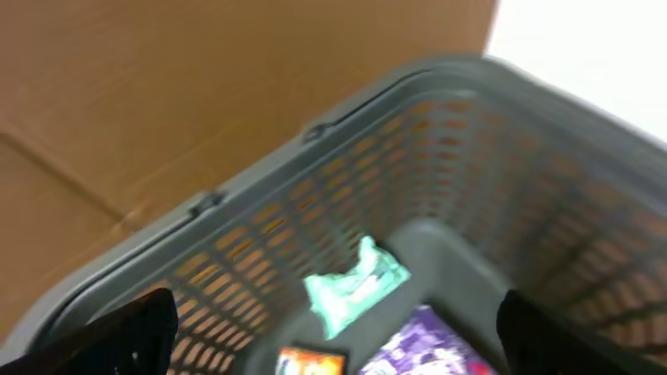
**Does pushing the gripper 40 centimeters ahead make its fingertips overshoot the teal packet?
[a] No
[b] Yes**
[b] Yes

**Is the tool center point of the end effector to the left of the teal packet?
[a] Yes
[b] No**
[a] Yes

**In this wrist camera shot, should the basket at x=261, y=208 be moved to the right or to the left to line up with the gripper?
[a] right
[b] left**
[a] right

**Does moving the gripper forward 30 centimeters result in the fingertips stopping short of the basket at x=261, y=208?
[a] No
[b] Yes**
[a] No

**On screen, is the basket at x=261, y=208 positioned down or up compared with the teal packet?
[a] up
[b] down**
[a] up

